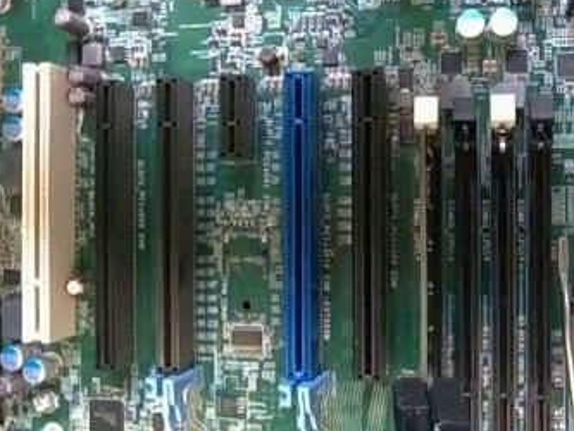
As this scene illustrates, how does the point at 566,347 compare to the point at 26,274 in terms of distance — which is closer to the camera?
the point at 566,347

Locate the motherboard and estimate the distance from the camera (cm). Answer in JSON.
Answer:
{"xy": [254, 233], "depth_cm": 21.3}

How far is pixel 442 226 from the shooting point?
0.194 m

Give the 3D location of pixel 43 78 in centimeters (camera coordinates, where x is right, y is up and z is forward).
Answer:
(-7.3, 4.2, 21.5)

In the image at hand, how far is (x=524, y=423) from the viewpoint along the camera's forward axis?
0.614 ft

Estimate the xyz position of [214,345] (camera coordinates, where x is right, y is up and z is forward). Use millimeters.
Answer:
(-22, -41, 217)

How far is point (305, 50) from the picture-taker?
0.208 meters

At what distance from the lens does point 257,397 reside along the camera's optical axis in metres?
0.213

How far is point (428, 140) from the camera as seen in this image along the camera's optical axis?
185 mm

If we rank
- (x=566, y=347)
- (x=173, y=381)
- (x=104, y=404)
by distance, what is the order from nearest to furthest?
1. (x=566, y=347)
2. (x=173, y=381)
3. (x=104, y=404)

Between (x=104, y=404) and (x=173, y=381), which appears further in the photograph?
(x=104, y=404)

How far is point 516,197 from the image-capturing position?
18.9 cm

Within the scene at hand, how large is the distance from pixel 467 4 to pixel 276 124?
6.8 centimetres

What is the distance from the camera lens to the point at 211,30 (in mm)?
217

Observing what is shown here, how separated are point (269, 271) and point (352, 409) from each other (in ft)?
0.160

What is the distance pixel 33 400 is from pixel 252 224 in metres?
0.094

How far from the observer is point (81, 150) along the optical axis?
22.8 cm
